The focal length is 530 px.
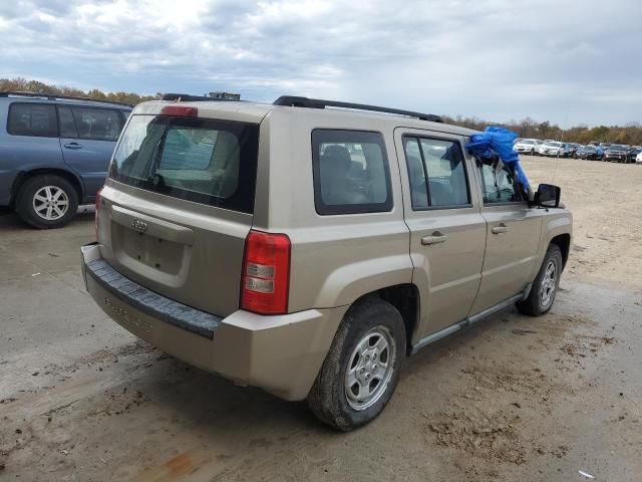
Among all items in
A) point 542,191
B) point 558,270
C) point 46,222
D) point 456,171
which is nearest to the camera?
point 456,171

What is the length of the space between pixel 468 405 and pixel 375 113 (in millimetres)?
1993

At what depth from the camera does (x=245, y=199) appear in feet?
8.52

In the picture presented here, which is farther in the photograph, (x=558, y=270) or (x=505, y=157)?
(x=558, y=270)

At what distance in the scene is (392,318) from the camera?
3.20m

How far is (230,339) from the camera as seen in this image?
99.7 inches

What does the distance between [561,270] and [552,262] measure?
1.16ft

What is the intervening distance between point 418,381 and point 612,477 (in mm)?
1333

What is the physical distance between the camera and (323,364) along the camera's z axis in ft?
9.45

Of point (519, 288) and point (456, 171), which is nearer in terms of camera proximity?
point (456, 171)

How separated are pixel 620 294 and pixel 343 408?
470cm

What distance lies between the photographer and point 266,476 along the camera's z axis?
2.71 meters

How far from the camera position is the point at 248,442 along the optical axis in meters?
2.99

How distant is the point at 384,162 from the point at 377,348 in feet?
3.68

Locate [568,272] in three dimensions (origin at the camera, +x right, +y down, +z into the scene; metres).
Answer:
(3.34, 0.43, 7.20)

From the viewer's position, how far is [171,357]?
12.9ft

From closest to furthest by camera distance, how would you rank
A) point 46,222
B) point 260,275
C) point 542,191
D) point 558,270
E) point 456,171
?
point 260,275, point 456,171, point 542,191, point 558,270, point 46,222

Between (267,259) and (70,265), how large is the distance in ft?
14.6

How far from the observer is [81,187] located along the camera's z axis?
8.00 m

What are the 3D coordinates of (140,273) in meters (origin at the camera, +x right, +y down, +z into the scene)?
(-1.04, 0.19, 3.08)

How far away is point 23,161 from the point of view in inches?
289

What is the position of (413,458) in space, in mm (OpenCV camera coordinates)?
(510, 1195, 2932)

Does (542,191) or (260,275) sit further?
(542,191)
